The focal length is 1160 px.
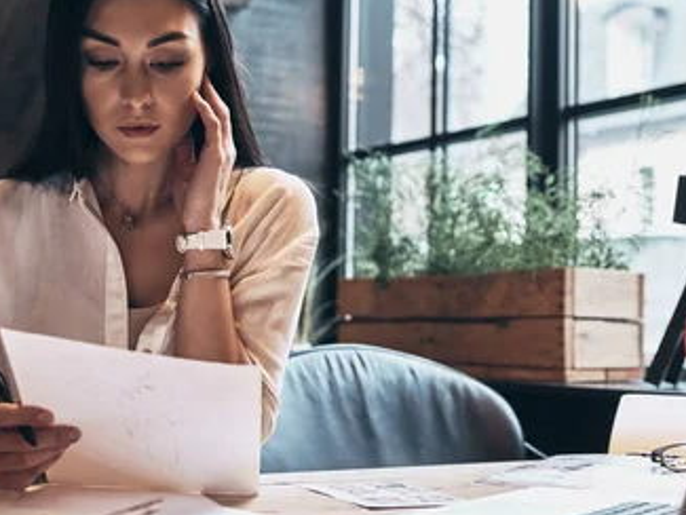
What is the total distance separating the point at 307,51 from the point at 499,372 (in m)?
2.23

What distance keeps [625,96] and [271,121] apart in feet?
5.63

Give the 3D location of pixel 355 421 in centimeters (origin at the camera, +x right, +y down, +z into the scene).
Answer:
(2, 30, 215)

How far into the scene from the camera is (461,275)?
3138 mm

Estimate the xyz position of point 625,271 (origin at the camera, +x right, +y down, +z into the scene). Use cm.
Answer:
(72, 3, 295)

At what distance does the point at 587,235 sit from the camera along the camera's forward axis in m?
3.13

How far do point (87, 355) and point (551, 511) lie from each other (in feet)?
1.54

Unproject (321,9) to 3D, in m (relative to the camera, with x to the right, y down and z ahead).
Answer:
(-0.09, -1.03, 4.85)

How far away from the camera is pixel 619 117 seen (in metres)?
3.39

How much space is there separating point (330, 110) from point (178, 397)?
3.72 metres

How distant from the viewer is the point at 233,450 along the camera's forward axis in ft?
4.19

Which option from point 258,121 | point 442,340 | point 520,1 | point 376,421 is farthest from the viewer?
point 258,121

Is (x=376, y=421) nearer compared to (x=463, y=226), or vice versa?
(x=376, y=421)

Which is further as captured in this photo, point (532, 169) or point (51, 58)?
point (532, 169)

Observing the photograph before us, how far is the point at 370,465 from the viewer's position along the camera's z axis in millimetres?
2124

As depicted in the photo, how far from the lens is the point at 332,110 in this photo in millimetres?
4809

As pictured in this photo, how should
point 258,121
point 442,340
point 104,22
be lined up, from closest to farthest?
1. point 104,22
2. point 442,340
3. point 258,121

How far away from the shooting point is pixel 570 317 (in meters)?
2.81

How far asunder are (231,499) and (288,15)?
3696 millimetres

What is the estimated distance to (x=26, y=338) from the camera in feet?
3.47

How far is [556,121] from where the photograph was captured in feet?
11.9

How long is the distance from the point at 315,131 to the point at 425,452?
278cm

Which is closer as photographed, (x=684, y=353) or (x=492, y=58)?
(x=684, y=353)
